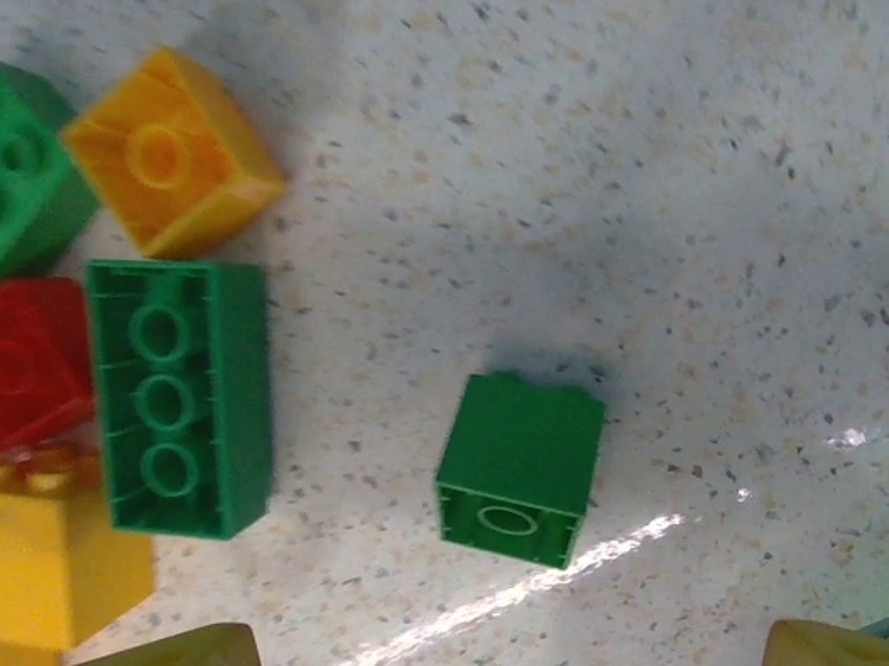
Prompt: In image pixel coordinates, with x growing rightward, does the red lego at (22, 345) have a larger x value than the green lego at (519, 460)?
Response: no

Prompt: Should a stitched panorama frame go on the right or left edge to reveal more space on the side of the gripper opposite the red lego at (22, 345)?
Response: right

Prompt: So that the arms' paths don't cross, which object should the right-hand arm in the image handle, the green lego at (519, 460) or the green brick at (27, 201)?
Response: the green lego

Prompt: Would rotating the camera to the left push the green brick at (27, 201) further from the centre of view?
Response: no

